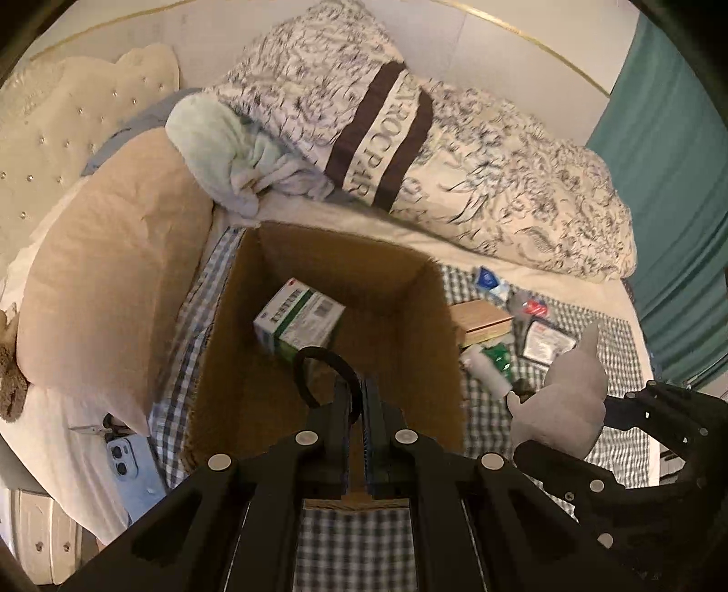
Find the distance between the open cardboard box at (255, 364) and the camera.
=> The camera is 33 cm from the open cardboard box at (255, 364).
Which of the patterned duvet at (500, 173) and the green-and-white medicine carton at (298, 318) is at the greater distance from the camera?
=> The patterned duvet is more distant.
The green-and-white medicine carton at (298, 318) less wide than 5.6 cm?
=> no
